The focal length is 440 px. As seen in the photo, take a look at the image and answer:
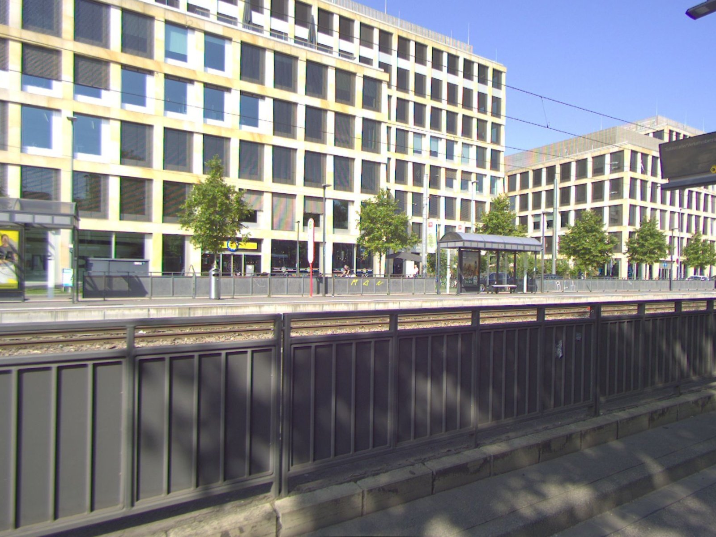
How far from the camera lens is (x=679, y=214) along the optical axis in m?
69.5

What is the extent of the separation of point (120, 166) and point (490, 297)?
26615 millimetres

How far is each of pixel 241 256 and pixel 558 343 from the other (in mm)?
33765

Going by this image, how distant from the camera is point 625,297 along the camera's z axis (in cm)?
2287

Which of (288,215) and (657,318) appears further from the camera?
(288,215)

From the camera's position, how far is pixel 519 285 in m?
24.3

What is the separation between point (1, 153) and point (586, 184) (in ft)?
225

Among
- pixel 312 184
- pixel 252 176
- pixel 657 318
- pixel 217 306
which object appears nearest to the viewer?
pixel 657 318

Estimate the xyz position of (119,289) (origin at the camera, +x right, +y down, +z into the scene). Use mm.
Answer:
(-8147, 699, 15317)

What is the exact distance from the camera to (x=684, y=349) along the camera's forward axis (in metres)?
4.64

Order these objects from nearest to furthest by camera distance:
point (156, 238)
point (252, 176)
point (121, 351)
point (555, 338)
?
point (555, 338) < point (121, 351) < point (156, 238) < point (252, 176)

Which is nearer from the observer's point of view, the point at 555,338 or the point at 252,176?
the point at 555,338

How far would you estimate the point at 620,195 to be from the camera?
202 feet

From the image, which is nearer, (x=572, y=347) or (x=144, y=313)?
(x=572, y=347)

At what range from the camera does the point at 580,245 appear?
46.4 m

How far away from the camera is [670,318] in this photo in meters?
10.3

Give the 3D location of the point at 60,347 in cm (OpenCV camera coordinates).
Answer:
(-552, 142, 835)

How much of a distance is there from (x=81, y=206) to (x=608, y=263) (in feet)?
153

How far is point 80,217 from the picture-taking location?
30.0 m

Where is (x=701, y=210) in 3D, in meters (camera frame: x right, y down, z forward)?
(57.93, -9.33, 72.66)

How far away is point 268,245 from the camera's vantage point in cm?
3626

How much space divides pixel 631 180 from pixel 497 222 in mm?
37280

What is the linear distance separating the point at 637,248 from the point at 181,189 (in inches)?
2040
